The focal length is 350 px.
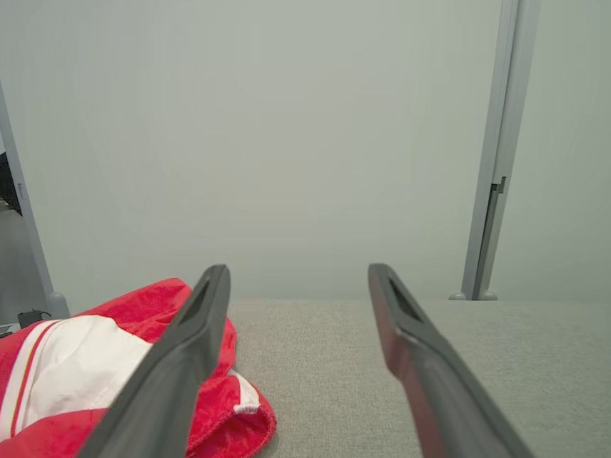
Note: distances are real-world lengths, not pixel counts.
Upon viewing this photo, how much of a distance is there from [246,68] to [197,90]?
4.07 inches

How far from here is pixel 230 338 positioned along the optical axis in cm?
38.3

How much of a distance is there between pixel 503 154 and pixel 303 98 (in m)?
0.41

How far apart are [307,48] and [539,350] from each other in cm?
60.2

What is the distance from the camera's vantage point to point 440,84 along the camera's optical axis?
0.67 metres

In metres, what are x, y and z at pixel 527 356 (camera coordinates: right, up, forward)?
(0.238, -0.136, 0.362)

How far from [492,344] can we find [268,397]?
258 mm

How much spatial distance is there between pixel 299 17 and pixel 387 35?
162mm

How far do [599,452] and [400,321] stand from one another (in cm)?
30.0

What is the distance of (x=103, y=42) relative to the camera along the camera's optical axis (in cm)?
65.8

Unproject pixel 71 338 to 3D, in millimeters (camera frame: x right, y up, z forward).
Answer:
(-201, -94, 293)

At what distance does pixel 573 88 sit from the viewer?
0.67 m

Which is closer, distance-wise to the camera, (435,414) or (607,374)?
(435,414)

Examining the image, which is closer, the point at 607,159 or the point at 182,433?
the point at 182,433

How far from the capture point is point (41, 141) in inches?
28.00

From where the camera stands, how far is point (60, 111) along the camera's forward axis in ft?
2.28

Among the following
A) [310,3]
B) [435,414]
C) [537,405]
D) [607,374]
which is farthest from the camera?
[310,3]

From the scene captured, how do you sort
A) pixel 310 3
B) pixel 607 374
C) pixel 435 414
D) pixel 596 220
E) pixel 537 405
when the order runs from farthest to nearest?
pixel 596 220 → pixel 310 3 → pixel 607 374 → pixel 537 405 → pixel 435 414

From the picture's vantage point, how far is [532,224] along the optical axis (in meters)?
0.74

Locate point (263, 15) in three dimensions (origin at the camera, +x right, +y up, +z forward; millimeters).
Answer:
(-76, 383, 644)

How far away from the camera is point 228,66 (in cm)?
66.9

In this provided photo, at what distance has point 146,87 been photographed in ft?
2.23
